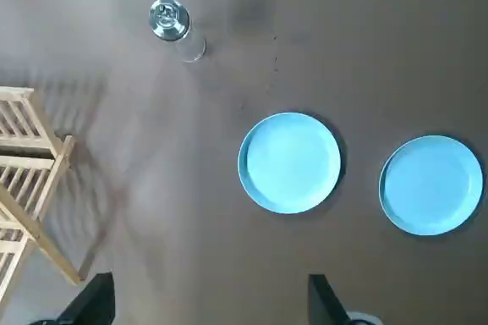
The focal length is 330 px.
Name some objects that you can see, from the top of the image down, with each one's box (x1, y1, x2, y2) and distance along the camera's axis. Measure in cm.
1. blue plate: [238, 113, 341, 214]; 60.6 cm
2. blue plate: [379, 135, 483, 235]; 60.2 cm

